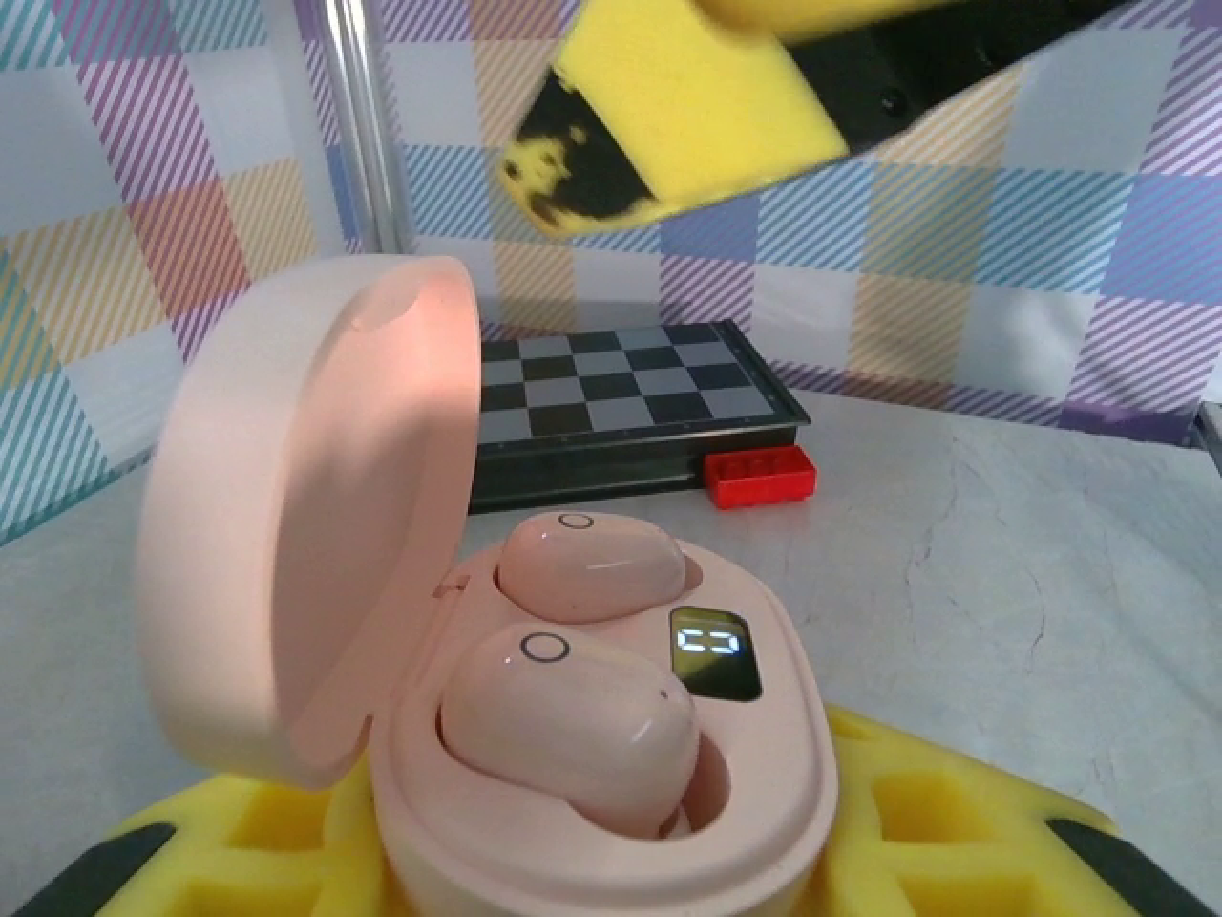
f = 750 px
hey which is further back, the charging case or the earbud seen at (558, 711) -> the charging case
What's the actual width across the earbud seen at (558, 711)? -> 1.4 centimetres
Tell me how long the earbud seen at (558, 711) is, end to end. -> 2.0 centimetres
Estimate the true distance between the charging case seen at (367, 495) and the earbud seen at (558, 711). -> 3.3 centimetres
